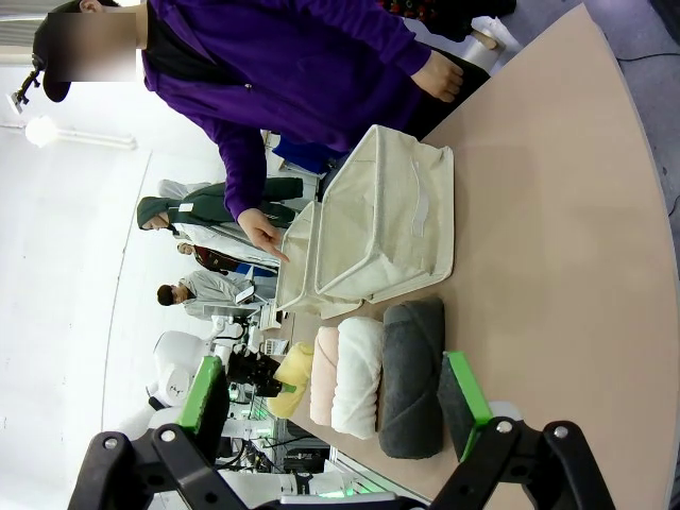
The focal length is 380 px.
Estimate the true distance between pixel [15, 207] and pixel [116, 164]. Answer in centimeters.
about 185.3 cm
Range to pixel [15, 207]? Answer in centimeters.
about 438.1 cm
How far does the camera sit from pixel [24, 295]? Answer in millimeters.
about 4237 mm
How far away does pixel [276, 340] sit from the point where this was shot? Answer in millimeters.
about 2369 mm
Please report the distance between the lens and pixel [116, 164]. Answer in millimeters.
about 5183 mm
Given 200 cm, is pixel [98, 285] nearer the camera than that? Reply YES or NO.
NO
